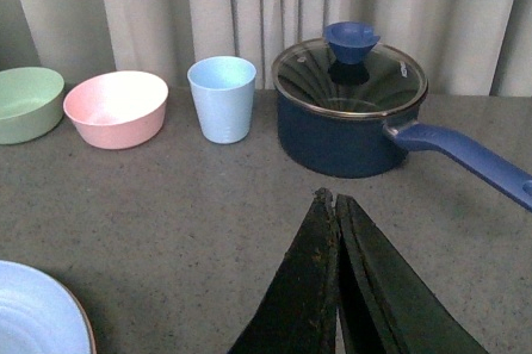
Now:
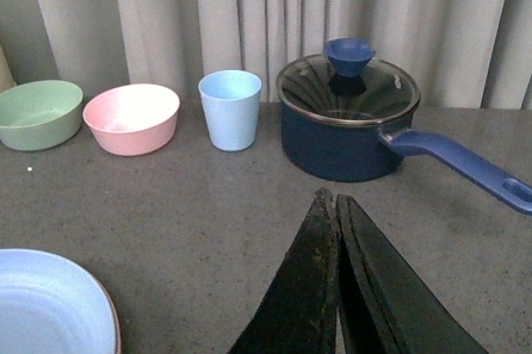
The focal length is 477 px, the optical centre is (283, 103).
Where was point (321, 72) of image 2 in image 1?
[320, 58]
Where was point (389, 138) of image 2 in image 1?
[395, 132]
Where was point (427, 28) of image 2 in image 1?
[434, 10]
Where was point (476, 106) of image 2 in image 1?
[485, 93]
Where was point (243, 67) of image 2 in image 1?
[237, 52]
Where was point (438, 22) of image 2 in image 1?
[446, 4]
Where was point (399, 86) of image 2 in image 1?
[404, 74]
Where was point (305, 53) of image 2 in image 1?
[304, 37]
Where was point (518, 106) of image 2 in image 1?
[529, 94]
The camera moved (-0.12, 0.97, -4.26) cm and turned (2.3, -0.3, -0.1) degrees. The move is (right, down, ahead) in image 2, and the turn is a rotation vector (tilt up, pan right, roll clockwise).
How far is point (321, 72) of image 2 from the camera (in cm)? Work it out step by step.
Match in image 1: (320, 58)
Lens distortion: small
Corrected for the turn = (320, 58) rotated by (-2.3, 0.3, 0.1) degrees = (322, 77)
Shift in y = 77 - 72 = 5 px, too small to triangulate
Estimated depth ~ 60.5 cm
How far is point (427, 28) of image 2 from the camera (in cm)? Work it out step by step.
Match in image 1: (434, 10)
Lens distortion: small
Corrected for the turn = (434, 10) rotated by (-2.3, 0.3, 0.1) degrees = (436, 30)
Shift in x = 436 - 427 = 9 px, too small to triangulate
Estimated depth ~ 68.1 cm
